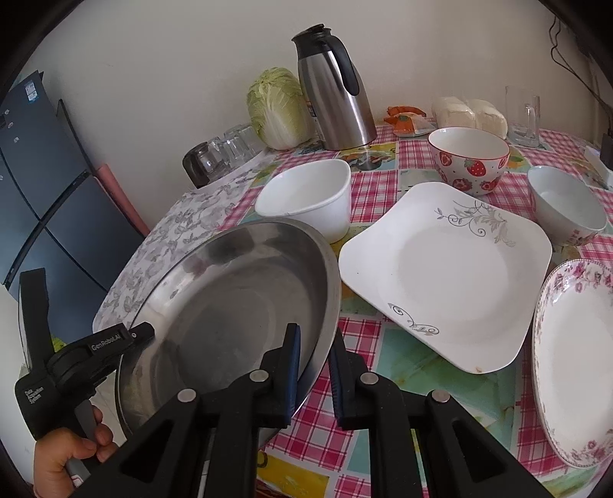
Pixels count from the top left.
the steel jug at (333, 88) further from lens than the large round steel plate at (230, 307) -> yes
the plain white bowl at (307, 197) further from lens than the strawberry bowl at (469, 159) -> yes
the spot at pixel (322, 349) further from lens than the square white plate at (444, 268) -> no
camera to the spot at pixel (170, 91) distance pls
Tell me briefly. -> In this image, the depth of the spot at pixel (170, 91) is roughly 55.7 centimetres.
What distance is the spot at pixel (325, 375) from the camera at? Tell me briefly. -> From the viewpoint of this photo, the spot at pixel (325, 375) is 16.7 centimetres away.
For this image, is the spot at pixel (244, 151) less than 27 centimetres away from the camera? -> no
